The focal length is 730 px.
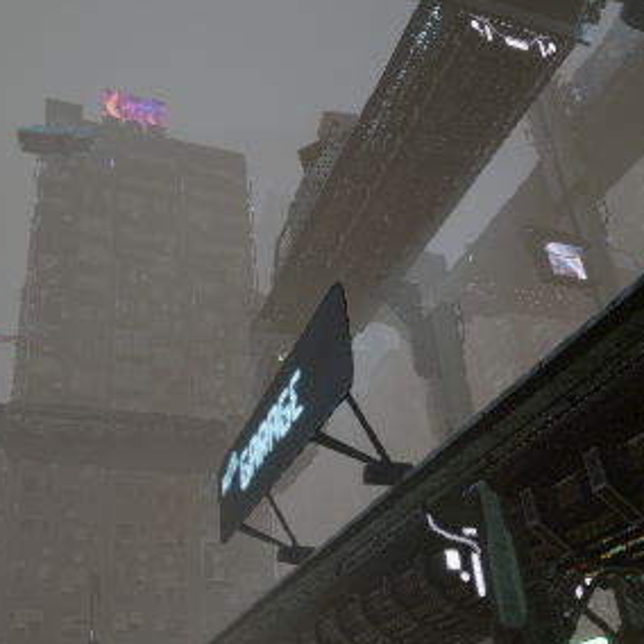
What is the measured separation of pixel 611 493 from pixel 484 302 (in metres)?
49.9

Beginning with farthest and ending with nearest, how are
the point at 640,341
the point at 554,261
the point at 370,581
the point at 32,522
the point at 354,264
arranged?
the point at 32,522, the point at 554,261, the point at 354,264, the point at 370,581, the point at 640,341

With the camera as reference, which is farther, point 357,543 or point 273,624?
point 273,624

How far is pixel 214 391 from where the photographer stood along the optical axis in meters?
54.1

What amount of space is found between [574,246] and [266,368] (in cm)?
1735

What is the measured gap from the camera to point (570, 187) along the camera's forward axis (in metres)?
44.2

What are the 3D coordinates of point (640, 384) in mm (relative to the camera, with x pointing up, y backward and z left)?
(-803, -8813, -3671)

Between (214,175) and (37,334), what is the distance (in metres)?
24.7

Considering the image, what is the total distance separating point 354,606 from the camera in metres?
14.9

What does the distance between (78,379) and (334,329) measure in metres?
44.1

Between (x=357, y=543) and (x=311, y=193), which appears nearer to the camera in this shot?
(x=357, y=543)

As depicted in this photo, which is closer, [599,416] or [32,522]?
[599,416]

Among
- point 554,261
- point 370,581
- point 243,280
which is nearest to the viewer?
point 370,581

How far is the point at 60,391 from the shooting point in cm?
4920

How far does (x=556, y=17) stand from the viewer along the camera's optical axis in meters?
26.3

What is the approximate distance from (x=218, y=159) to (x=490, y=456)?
62.7 metres

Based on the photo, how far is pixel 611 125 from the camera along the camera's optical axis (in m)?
46.4

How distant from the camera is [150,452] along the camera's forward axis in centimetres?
4136

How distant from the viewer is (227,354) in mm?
56323

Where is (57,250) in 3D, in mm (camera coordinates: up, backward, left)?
(5118, -56004, 20314)

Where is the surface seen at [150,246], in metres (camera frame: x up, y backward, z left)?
(5.87, -61.64, 14.41)

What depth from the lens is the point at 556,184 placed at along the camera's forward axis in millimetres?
45408

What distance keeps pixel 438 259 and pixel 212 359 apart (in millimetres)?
18133
